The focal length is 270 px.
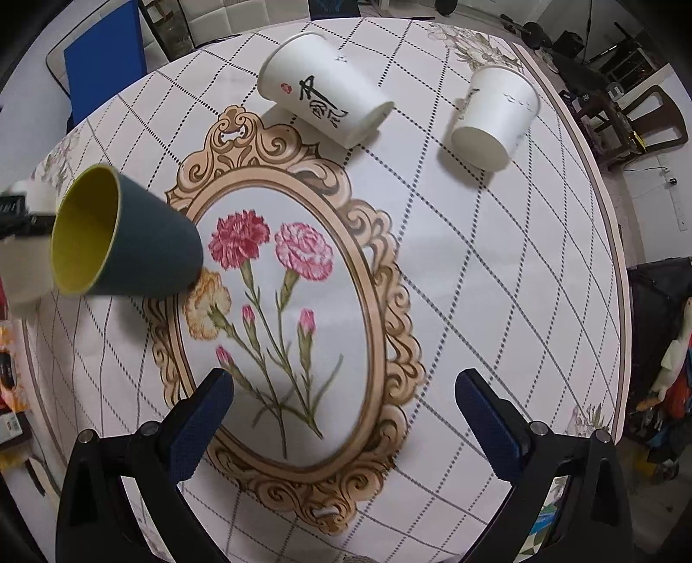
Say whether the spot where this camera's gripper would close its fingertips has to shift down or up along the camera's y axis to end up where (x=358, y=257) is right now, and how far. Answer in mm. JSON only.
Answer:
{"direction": "up", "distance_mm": 63}

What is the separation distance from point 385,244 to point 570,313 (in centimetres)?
21.4

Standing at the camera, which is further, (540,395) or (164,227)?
(540,395)

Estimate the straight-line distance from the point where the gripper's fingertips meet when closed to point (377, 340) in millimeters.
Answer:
69

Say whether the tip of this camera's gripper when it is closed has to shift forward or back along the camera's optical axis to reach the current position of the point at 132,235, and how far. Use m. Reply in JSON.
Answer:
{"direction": "back", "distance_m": 0.034}

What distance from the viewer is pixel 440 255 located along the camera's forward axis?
0.198 metres

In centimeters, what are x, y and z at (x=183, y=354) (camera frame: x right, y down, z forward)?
(-13.2, 5.0, 18.7)

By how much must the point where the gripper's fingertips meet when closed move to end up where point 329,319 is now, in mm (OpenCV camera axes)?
(-11, -18, 64)

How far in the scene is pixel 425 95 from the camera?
0.204 meters

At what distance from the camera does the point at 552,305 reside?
202 millimetres

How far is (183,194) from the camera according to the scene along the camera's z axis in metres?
0.191

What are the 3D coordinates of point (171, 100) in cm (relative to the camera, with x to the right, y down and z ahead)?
(-19.2, -21.6, 19.2)

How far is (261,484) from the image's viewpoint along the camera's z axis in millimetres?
185

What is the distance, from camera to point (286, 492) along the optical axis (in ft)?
0.609

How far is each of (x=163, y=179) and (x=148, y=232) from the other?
0.423ft

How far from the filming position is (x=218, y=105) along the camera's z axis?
0.638 feet

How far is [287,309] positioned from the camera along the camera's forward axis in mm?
192

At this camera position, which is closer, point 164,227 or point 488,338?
point 164,227

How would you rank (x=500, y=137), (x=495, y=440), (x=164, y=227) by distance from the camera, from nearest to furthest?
(x=495, y=440) → (x=164, y=227) → (x=500, y=137)

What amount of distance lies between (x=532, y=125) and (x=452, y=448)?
36.2 centimetres

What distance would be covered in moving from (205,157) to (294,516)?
342mm

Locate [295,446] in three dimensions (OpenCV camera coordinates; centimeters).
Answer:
(-3.9, 12.2, 18.7)

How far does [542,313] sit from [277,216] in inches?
9.90

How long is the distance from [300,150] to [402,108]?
0.348 feet

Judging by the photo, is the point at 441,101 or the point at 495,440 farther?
the point at 441,101

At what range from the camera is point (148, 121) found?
19.0 centimetres

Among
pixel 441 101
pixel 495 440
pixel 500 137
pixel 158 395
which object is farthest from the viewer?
pixel 441 101
